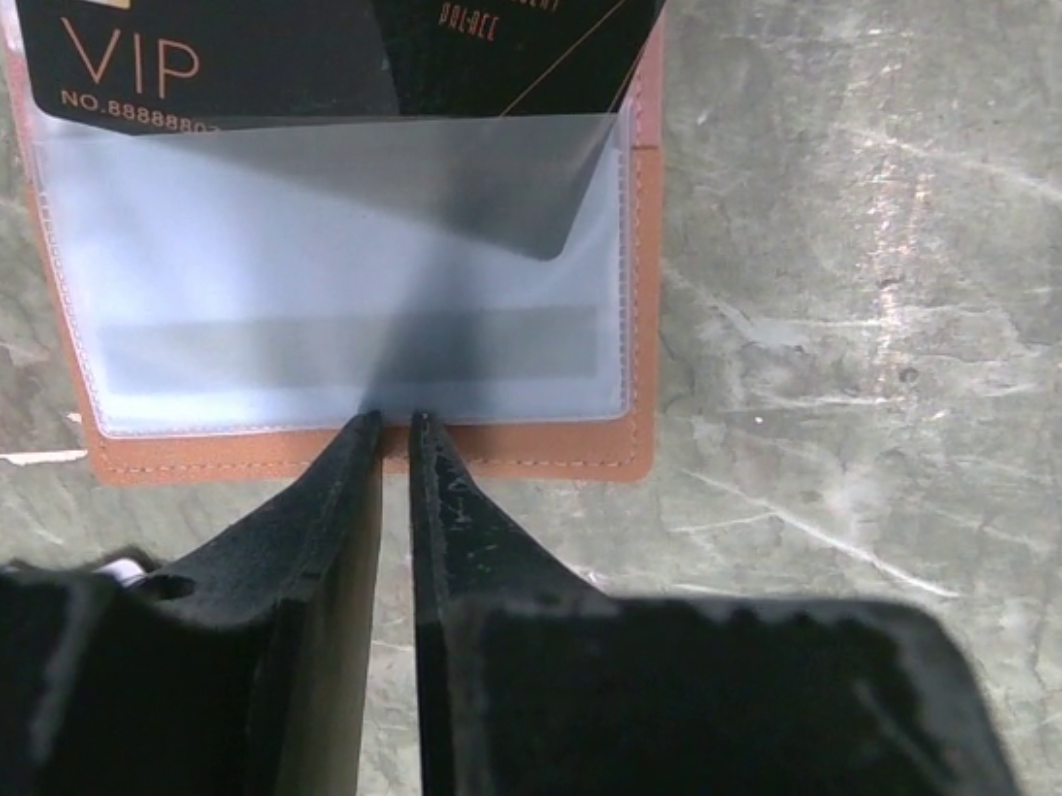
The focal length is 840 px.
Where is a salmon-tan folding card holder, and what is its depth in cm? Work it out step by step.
Position in the image: (344, 164)
Edges: (28, 174), (663, 174)
Size in the image = 663 − 28 = 635 px
Real size ≈ 10.2 cm
Distance = focal length × real size / size in the image = 840 × 10.2 / 635 = 13.5 cm
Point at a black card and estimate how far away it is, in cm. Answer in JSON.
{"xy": [189, 37], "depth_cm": 11.9}
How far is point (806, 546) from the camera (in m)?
0.153
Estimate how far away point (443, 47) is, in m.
0.117
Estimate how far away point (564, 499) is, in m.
0.157
